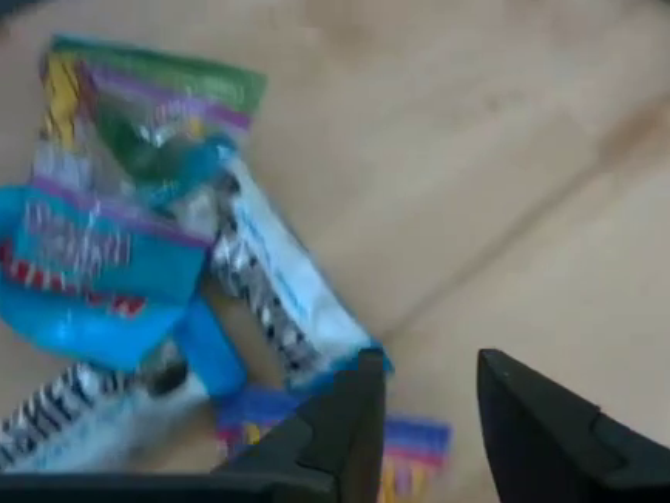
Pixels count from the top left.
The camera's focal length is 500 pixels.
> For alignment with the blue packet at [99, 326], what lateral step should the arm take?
Relative to the jaws, the side-to-side position of the blue packet at [99, 326] is 0.090 m to the left.
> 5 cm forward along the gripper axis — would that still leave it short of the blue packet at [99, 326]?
no
